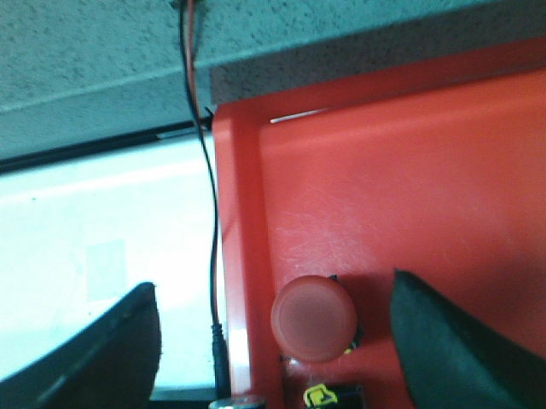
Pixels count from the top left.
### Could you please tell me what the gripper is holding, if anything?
Nothing

### depth of the red tray at column 409, row 179
(in centimeters) Just the number.
26.4

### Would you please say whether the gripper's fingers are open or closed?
Open

### Identify whichever of the spot at pixel column 124, row 332 and the spot at pixel column 60, row 322 lies farther from the camera.
spot at pixel column 60, row 322

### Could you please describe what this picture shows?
Two dark gripper fingers reach over a red tray with a round red object in it, beside a bright white surface with a dark cable running along the tray's edge and a grey speckled surface behind.

### Along the viewing direction, how far away is the red button at column 312, row 317 (centimeters)? Just the number.
18.7

